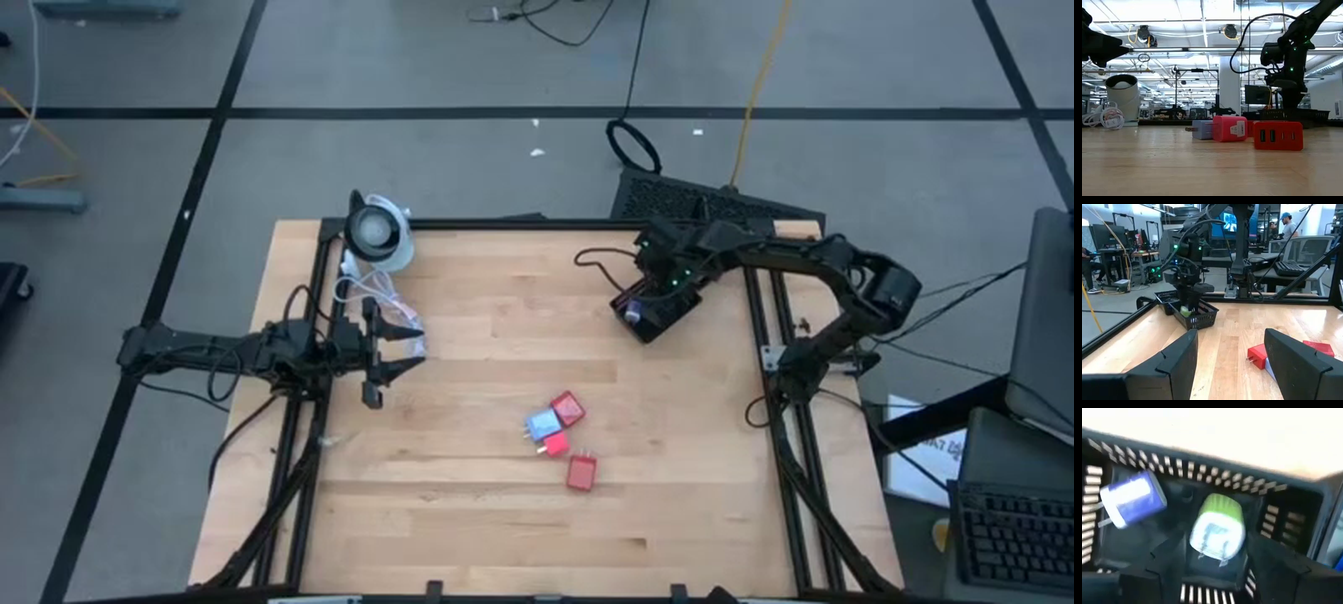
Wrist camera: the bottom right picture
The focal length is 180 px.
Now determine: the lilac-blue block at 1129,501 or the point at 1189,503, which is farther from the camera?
That's the point at 1189,503.
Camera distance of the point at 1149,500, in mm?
Maybe 117 mm.
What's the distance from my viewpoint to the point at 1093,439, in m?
The depth is 0.083 m.
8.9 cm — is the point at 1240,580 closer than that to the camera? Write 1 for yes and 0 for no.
0
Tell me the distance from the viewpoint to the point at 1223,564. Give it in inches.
I'd estimate 6.2 in.
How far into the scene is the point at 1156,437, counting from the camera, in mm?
About 135 mm.
